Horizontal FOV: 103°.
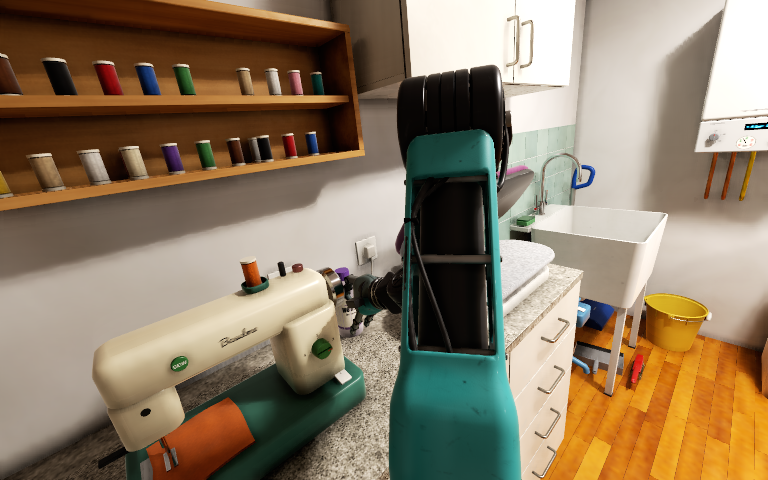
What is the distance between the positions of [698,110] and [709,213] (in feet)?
1.915

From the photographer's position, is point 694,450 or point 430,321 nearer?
point 430,321

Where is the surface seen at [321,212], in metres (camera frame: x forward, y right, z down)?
(0.915, -0.187, -0.082)

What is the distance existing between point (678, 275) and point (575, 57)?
1.531 meters

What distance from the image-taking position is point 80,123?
0.548 m

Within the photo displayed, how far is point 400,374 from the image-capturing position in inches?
8.99

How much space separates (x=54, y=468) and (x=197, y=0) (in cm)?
89.3

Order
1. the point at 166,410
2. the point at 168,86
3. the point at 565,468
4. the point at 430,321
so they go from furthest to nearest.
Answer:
the point at 565,468 > the point at 168,86 > the point at 166,410 > the point at 430,321

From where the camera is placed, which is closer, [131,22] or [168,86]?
[131,22]

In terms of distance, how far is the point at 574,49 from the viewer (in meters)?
1.903

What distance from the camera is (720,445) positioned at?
131.1 centimetres

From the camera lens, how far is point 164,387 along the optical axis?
0.441 m

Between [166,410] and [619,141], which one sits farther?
[619,141]

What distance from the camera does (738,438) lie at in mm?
1331

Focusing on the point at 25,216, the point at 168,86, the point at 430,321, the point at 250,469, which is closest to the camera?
the point at 430,321

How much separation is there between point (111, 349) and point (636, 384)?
2.218 m

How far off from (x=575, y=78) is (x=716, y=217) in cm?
115.6

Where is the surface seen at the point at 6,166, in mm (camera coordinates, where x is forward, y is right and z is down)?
(501, -619, -121)

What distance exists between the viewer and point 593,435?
141.1cm

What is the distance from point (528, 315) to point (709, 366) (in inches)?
67.49

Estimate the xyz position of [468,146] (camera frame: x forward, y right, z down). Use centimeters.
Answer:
(26.0, 7.2, -8.0)

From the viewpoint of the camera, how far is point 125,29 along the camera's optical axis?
565mm

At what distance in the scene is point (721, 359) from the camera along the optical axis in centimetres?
174.5
